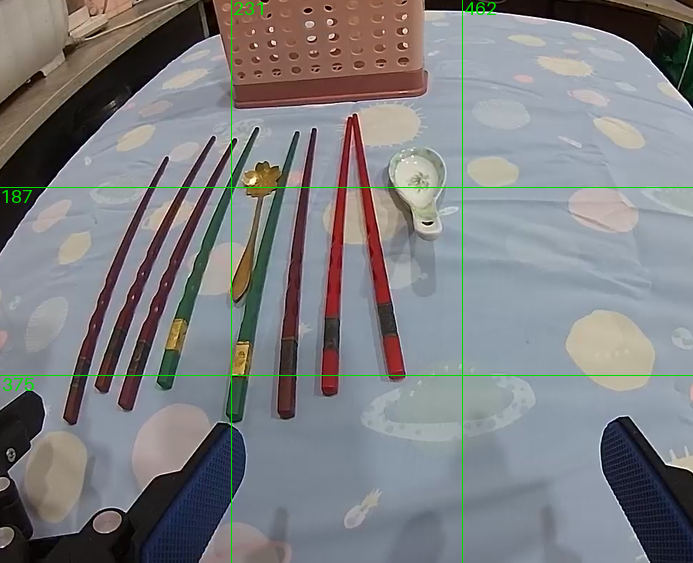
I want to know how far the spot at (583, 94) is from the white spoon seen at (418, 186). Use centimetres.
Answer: Just about 22.2 cm.
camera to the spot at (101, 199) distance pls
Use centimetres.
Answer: Roughly 33.9 cm from the viewpoint.
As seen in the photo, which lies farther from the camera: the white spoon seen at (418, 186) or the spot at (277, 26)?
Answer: The spot at (277, 26) is further away.
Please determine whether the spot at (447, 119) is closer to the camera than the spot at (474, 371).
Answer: no
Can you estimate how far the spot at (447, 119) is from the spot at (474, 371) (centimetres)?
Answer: Close to 22.3 cm.
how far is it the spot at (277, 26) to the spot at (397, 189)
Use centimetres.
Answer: I'd say 19.7 cm.
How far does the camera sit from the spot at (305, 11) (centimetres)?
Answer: It's roughly 31.9 cm from the lens.
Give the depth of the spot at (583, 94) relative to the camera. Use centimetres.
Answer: The depth is 34.8 cm.
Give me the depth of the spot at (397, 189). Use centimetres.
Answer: 26.9 cm, roughly.
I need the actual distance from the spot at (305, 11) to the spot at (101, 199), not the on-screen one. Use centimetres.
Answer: ~23.2 cm
